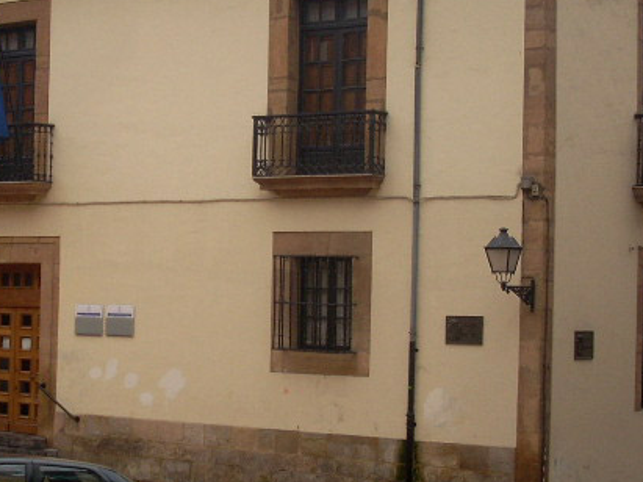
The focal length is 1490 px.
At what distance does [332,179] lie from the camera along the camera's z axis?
16056 millimetres

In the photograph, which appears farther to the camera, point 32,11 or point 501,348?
point 32,11

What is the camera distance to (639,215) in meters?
17.1

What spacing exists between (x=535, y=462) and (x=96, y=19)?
7.56m

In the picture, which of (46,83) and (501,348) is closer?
(501,348)

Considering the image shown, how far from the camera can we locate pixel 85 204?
59.6ft

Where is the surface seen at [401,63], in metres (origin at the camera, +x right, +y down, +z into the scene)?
(0.84, -1.89, 16.12)

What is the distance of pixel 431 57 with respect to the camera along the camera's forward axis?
15.9m

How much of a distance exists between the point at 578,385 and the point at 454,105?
3.15 metres

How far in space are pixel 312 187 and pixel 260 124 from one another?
1.01m

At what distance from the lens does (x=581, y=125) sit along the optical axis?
52.3 ft

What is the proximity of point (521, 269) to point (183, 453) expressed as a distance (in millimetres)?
4566

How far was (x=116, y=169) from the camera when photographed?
1795 cm

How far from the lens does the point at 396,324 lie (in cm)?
1596

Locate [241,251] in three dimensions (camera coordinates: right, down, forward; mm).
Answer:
(-904, 114, 16927)

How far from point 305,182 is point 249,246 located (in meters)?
1.14

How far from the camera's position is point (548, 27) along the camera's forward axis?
15334mm

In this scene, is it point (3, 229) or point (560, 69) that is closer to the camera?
point (560, 69)

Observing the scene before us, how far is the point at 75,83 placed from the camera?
1829cm

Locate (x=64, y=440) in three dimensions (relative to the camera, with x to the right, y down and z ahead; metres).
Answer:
(-3.13, 2.44, 18.06)

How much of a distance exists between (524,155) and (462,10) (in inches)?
67.0
